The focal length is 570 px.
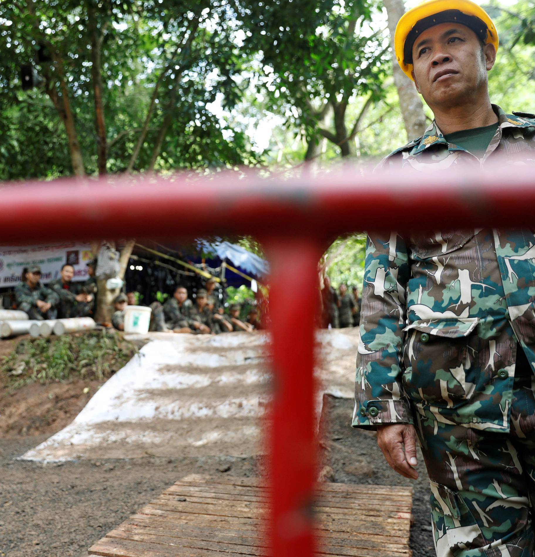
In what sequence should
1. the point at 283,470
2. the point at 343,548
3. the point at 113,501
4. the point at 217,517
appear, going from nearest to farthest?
the point at 283,470, the point at 343,548, the point at 217,517, the point at 113,501

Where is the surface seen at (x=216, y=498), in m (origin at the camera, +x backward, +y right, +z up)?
(-3.00, -0.27, -1.16)

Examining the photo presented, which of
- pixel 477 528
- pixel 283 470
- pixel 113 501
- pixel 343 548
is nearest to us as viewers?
pixel 283 470

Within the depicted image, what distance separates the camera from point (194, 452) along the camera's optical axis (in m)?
5.05

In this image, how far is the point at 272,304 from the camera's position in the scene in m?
0.39

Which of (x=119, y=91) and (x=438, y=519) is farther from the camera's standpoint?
(x=119, y=91)

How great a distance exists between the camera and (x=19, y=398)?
6.77 metres

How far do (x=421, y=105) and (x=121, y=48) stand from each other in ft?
19.2

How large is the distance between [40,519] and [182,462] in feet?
4.77

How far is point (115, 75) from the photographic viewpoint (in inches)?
339

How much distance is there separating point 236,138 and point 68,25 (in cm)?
264

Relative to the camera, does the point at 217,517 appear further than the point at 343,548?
Yes

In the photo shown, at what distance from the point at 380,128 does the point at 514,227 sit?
59.2 feet

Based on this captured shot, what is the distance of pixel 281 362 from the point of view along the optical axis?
384mm

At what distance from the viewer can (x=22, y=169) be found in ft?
28.4

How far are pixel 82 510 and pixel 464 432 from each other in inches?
124

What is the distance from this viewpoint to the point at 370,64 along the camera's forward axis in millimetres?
7355

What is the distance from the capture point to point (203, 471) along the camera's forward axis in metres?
4.52

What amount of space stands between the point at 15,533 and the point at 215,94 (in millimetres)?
5588

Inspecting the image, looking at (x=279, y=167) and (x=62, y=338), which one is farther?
(x=62, y=338)

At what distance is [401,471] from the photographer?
133 cm

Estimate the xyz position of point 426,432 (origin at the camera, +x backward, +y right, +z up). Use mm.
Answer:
(-1368, 384, -373)

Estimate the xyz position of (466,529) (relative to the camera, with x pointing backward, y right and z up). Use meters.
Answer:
(-1.29, 0.45, -0.57)
